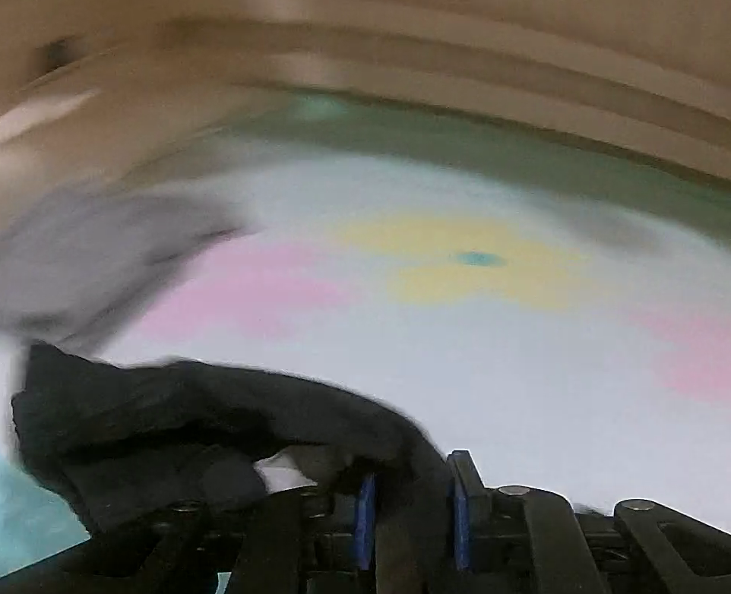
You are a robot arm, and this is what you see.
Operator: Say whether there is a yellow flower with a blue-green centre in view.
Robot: Yes, a yellow flower with a blue-green centre is in view.
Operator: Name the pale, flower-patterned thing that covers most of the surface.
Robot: A floral cloth or sheet
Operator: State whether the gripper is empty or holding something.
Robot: The gripper is holding a piece of dark fabric.
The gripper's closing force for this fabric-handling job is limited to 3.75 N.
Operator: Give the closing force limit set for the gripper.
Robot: The closing force limit is 3.75 N.
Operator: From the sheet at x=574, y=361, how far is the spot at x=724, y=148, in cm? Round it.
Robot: 93 centimetres
